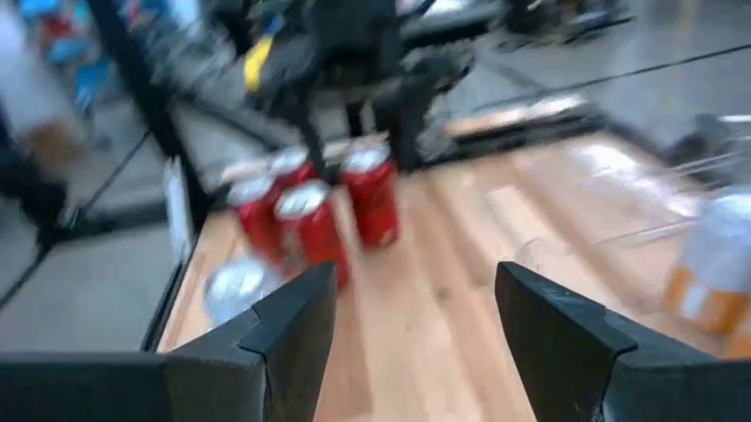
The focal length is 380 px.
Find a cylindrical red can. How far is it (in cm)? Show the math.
Location: (303, 212)
Edge pixels: (287, 245), (337, 231)
Span in pixels = sqrt((337 - 287)^2 + (245 - 231)^2) = 52 px
Real span: about 5.5 cm
Depth = focal length * real span / span in pixels = 380 * 5.5 / 52 = 40.2 cm
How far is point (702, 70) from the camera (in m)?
2.887
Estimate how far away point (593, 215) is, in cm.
50.7
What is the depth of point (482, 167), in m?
0.653
